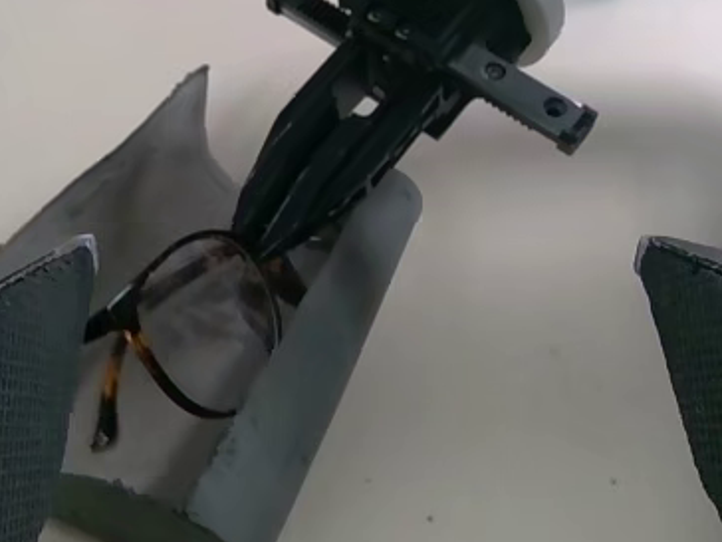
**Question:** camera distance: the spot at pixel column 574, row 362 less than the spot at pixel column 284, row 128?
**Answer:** no

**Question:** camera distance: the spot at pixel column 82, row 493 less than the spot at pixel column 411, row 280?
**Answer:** yes

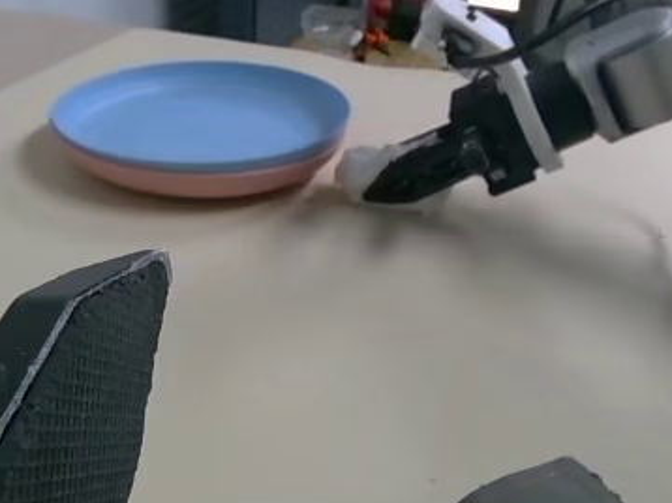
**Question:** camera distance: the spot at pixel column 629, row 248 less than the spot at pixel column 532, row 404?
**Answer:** no

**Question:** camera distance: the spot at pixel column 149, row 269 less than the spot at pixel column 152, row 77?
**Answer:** yes

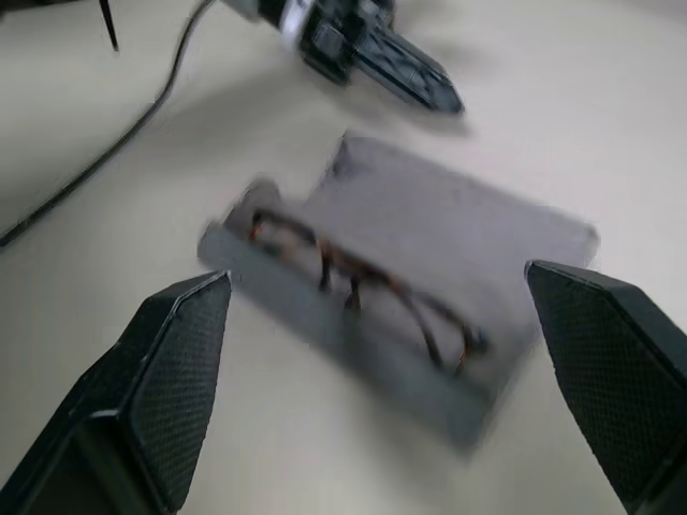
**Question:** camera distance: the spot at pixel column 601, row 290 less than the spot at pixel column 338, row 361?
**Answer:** yes

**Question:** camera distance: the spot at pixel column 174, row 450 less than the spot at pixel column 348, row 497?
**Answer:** yes

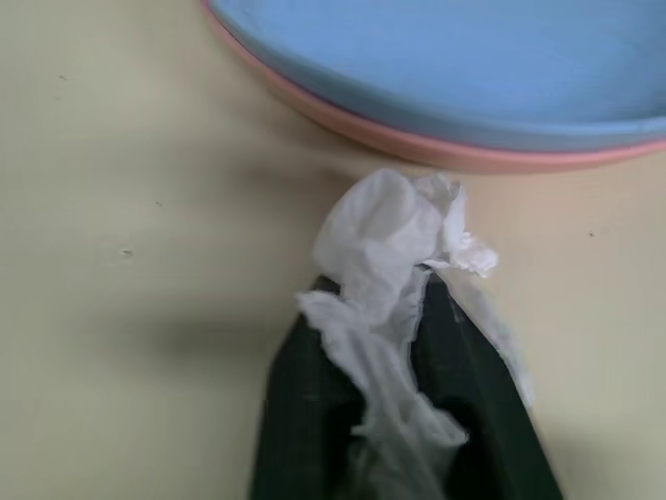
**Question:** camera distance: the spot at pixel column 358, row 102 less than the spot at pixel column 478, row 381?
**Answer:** no

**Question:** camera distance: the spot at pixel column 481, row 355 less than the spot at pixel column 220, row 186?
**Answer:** yes

